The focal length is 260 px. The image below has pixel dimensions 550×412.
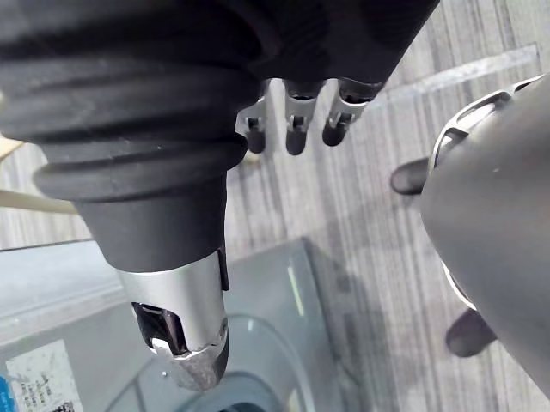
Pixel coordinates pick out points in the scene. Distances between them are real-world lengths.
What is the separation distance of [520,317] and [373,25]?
149mm

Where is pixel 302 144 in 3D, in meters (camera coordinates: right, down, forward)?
(0.027, -0.054, 0.199)

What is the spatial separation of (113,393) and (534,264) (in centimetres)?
24.6

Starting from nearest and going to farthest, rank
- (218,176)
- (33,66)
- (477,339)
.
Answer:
(33,66)
(218,176)
(477,339)

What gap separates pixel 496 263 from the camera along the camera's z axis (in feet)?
0.442

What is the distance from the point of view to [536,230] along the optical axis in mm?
113

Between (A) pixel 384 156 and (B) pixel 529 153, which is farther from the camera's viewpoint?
(A) pixel 384 156

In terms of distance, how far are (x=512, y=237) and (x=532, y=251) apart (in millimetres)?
12

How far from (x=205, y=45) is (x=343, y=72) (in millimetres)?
62

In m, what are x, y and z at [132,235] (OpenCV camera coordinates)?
(-0.031, 0.005, 0.061)

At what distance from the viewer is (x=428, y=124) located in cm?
50.6

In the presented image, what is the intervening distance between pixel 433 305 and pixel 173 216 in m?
0.605

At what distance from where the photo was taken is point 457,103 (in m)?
0.489

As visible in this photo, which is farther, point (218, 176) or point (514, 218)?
point (514, 218)

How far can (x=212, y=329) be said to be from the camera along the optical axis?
8.2 cm

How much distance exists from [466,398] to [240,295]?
0.536 m

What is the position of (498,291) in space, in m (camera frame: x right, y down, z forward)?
(0.121, 0.040, 0.135)

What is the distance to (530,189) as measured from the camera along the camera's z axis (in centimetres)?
12.0

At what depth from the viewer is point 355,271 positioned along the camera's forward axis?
57.1 centimetres

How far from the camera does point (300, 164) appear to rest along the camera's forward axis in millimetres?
602

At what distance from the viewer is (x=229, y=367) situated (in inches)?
10.96

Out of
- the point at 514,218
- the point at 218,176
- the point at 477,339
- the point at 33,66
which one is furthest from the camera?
the point at 477,339
